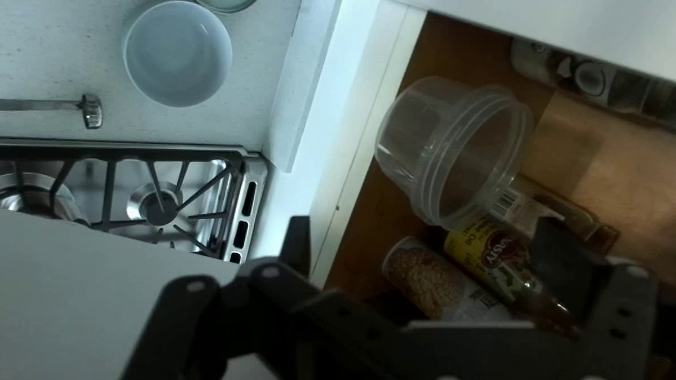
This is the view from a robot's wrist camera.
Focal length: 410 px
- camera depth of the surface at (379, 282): 46.4 cm
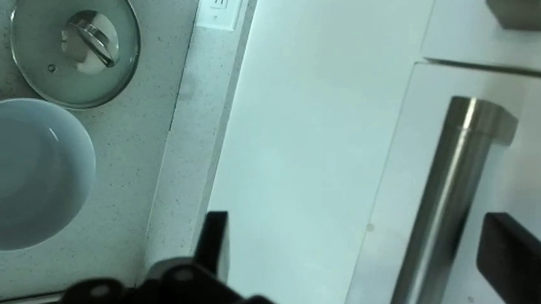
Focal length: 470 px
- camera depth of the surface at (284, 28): 65.5 cm
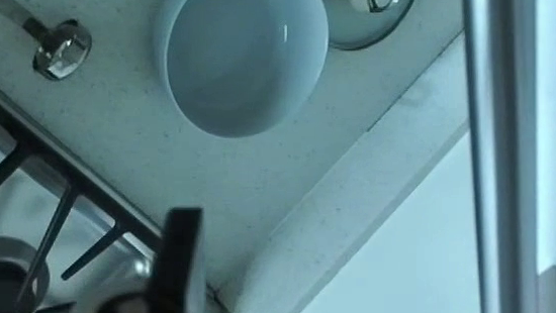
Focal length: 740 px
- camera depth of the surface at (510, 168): 18.0 cm
